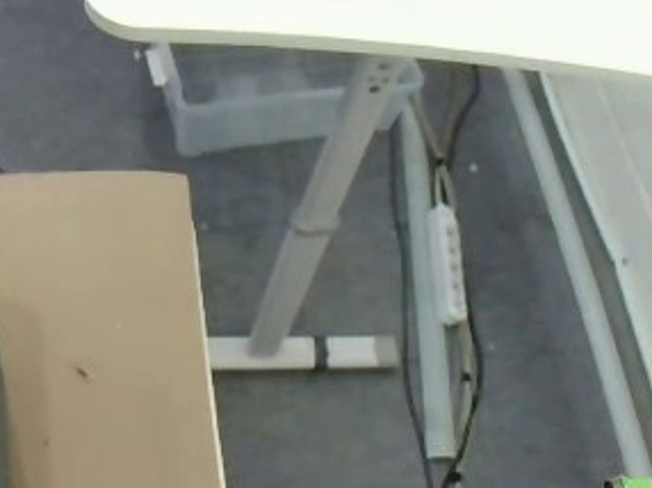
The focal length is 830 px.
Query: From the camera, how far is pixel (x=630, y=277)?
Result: about 1.66 metres
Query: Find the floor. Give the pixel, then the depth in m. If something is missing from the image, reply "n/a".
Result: (x=411, y=338), 1.58 metres
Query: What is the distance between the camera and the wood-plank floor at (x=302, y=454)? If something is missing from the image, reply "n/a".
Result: n/a
